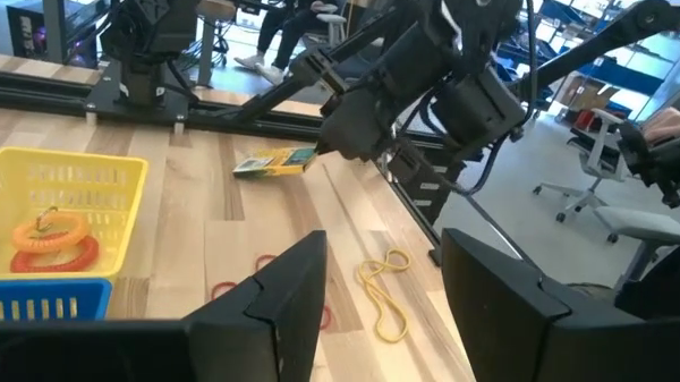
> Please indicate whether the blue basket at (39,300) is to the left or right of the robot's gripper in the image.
Left
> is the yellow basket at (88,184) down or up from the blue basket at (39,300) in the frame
Up
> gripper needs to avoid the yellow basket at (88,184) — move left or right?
Right
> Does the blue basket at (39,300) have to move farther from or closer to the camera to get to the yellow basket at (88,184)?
Farther
